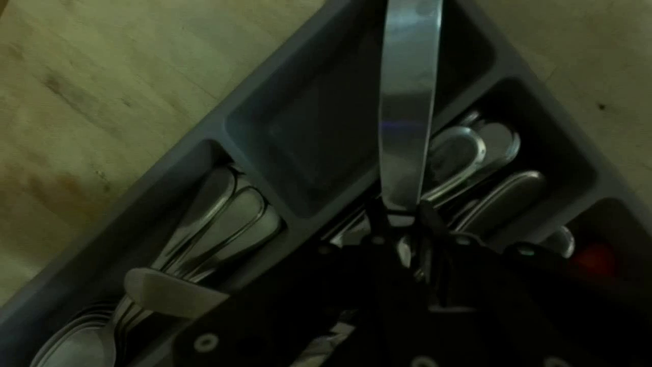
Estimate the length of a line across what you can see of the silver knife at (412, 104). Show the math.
Real size ≈ 1.9 cm
Edge pixels: (379, 102), (433, 106)
Size in the image = √((433 - 379)² + (106 - 102)²) = 54 px
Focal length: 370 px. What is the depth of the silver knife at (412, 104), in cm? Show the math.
Distance = focal length × real size / size in the image = 370 × 1.9 / 54 = 13.0 cm
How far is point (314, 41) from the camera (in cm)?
16.9
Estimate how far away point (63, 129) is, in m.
0.231
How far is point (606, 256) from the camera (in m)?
0.184
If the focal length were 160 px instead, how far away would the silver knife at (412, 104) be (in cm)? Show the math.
Distance = focal length × real size / size in the image = 160 × 1.9 / 54 = 5.6 cm
